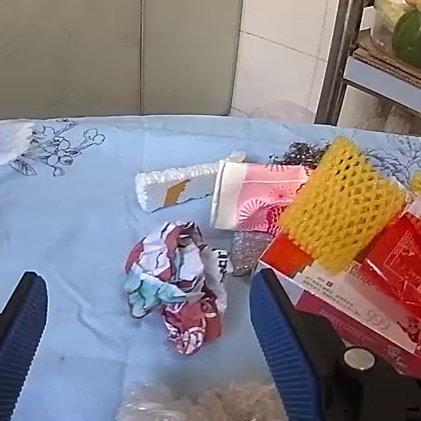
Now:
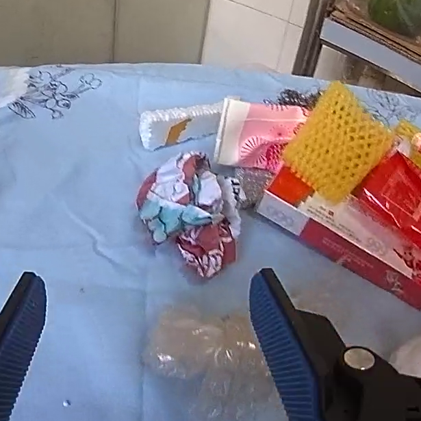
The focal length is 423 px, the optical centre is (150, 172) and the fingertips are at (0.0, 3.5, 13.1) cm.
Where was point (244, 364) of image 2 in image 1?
out of view
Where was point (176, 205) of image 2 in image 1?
[156, 280]
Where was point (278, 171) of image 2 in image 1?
[277, 236]
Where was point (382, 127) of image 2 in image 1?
[393, 184]
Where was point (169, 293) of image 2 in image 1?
[149, 367]
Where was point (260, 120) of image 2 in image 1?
[259, 182]
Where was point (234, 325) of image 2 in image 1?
[198, 413]
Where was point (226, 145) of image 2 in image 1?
[223, 209]
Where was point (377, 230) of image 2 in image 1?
[380, 300]
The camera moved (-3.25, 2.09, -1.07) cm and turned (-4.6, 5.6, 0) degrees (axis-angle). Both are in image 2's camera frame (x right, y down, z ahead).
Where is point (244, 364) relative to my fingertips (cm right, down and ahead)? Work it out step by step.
Match in image 1: out of view, so can't triangulate
Depth by eye: about 19.9 cm
Right of the camera: about 4.8 cm
Down from the camera: about 9.9 cm
From the fingertips = (right, down, depth) - fingertips = (4.8, 9.9, 19.9) - (0.0, 3.5, 13.1) = (4.8, 6.4, 6.8) cm
Would the fingertips close on that exact spot? no
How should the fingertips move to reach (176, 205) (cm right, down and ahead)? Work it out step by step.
Match in image 1: (156, 280)
Lens distortion: small
With the camera's turn undone = (156, 280) rotated by (4.6, -5.6, 0) degrees = (115, 245)
Shift in x = 115 - 176 = -61 px
Pixels from centre = 115 - 150 = -35 px
Depth = (focal length * move right - pixels from centre * move ahead) / shift = (423 * (-3.25) - (-35) * (-1.07)) / (-61) = (-1374.75 - 37.45) / (-61) = -1412.2 / (-61) = 23.2 cm
Right of the camera = (x - centre x) * depth / focal length = (176 - 150) * 23.2 / 423 = 1.4 cm
Down from the camera = (y - centre y) * depth / focal length = (205 - 172) * 23.2 / 423 = 1.8 cm
From the fingertips = (right, down, depth) - fingertips = (1.4, 1.8, 23.2) - (0.0, 3.5, 13.1) = (1.4, -1.7, 10.1) cm
Would the fingertips close on that exact spot? no
